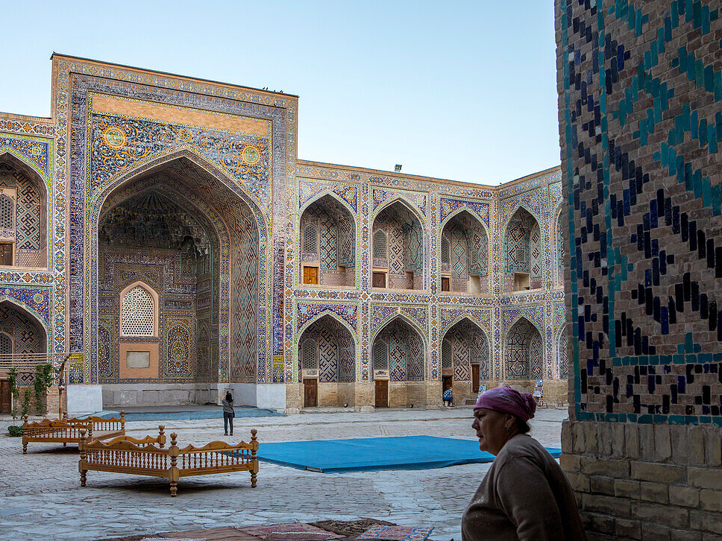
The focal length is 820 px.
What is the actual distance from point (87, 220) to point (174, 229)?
4.18m

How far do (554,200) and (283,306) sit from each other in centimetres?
773

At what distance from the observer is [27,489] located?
729 cm

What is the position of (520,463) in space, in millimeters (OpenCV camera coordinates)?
(468, 566, 2387)

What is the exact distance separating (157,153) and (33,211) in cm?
314

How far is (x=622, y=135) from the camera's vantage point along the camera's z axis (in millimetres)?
3852

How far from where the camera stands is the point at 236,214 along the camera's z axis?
21404mm

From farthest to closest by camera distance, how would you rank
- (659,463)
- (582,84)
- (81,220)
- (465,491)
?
(81,220)
(465,491)
(582,84)
(659,463)

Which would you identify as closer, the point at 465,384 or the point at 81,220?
the point at 81,220

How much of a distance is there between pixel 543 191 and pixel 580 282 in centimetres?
1855

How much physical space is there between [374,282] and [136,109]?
7865mm

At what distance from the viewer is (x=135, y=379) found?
73.6 feet

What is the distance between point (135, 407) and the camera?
20.8 meters

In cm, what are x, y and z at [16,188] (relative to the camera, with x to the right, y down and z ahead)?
(-794, -190, 1898)

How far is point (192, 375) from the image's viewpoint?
916 inches

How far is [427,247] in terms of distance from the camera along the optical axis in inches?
896

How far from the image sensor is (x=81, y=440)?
26.4 feet

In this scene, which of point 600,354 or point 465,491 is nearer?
point 600,354

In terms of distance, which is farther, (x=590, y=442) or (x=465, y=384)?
(x=465, y=384)

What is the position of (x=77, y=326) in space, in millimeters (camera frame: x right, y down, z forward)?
(-6269, 1228, 18190)

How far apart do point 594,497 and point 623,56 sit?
2089 millimetres

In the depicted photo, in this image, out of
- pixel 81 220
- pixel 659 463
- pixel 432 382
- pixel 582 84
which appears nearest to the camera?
pixel 659 463

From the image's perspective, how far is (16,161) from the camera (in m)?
18.1
